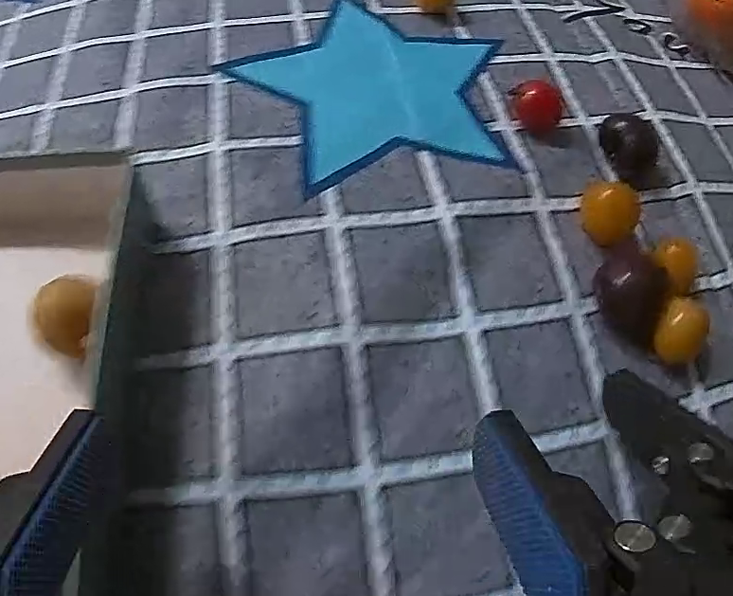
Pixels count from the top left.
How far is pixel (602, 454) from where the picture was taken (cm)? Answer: Close to 16.8 centimeters.
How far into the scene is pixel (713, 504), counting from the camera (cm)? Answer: The camera is 11.3 centimeters from pixel (713, 504).
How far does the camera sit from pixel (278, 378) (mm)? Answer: 172 millimeters.
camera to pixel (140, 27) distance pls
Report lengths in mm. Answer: It's 251 millimeters away.
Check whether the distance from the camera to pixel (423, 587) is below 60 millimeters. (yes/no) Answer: no
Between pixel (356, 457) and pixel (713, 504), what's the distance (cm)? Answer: My estimate is 9.8 centimeters.
